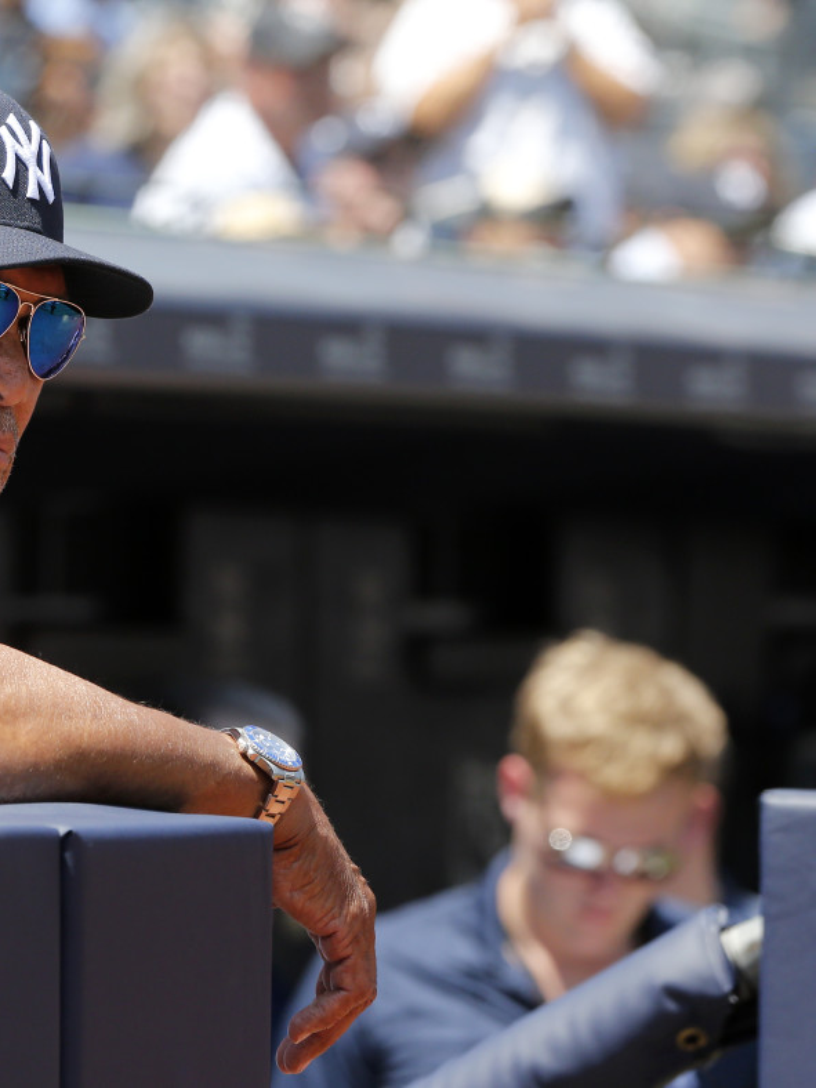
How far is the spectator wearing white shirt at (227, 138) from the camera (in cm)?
1873.7
